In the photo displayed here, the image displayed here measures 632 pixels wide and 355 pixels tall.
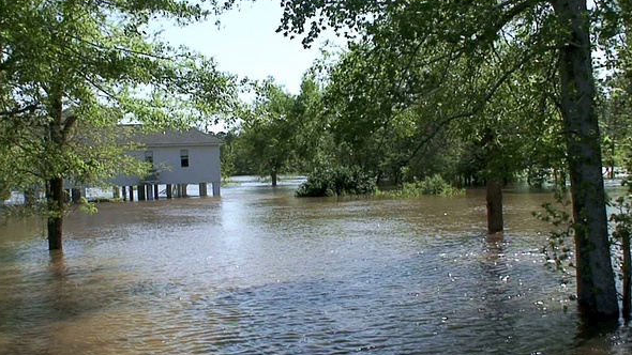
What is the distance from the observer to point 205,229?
25.4m

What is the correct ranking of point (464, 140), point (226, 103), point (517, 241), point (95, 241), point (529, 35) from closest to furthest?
point (529, 35) < point (464, 140) < point (226, 103) < point (517, 241) < point (95, 241)

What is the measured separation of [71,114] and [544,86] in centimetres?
1419

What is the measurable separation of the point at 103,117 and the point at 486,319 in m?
9.97

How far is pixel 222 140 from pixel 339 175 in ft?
46.2

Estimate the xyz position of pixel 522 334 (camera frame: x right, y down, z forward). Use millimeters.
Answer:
(2604, 1982, 8557)

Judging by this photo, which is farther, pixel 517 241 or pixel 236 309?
pixel 517 241

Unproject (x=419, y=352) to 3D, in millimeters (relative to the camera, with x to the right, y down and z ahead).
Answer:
(1221, 2070, 7990)

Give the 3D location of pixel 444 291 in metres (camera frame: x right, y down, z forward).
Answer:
(2.18, 1.95, 11.54)

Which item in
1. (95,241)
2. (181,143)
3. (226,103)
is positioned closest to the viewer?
(226,103)

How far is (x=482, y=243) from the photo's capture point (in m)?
17.3

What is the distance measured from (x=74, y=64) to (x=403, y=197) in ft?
105

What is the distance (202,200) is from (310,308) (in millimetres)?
38965

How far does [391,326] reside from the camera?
9253 mm

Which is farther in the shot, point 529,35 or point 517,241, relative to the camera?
point 517,241

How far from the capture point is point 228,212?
1368 inches

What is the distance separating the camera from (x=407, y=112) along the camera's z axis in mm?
9166

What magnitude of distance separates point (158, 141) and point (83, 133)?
112ft

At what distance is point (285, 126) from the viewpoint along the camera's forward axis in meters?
66.3

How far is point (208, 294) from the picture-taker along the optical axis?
39.9ft

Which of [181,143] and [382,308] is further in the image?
[181,143]

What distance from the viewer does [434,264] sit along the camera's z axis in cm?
1433

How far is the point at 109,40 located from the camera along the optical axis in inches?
474
